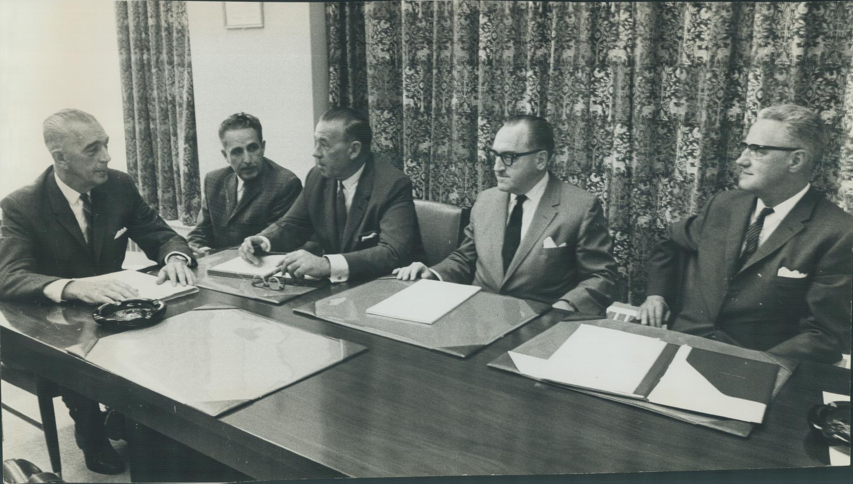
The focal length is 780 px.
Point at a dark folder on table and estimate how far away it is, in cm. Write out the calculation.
Pixel: (655, 371)
Endpoints: (494, 360), (775, 391)
Span in the image = sqrt((775 - 494)^2 + (391 - 360)^2) = 283 px
True span: about 57.8 cm
Distance = focal length * true span / span in the image = 780 * 57.8 / 283 = 159.3 cm
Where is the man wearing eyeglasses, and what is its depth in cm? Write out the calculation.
Pixel: (532, 231)
Endpoints: (495, 136), (566, 309)
Span in the image = sqrt((566 - 495)^2 + (309 - 136)^2) = 187 px
True span: about 56.5 cm
Distance = focal length * true span / span in the image = 780 * 56.5 / 187 = 235.7 cm
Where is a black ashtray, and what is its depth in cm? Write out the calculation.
Pixel: (130, 313)
Endpoints: (93, 317), (165, 310)
Span in the image = sqrt((165 - 93)^2 + (317 - 310)^2) = 72 px
True span: about 17.1 cm
Distance = focal length * true span / span in the image = 780 * 17.1 / 72 = 185.3 cm
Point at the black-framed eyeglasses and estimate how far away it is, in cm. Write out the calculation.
Pixel: (763, 147)
Endpoints: (738, 145), (802, 148)
Span in the image = sqrt((802 - 738)^2 + (148 - 145)^2) = 64 px
True span: about 17.2 cm
Distance = focal length * true span / span in the image = 780 * 17.2 / 64 = 209.6 cm
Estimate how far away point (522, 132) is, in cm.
234.2
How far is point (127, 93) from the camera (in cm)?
213.7
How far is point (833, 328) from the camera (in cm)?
194.7
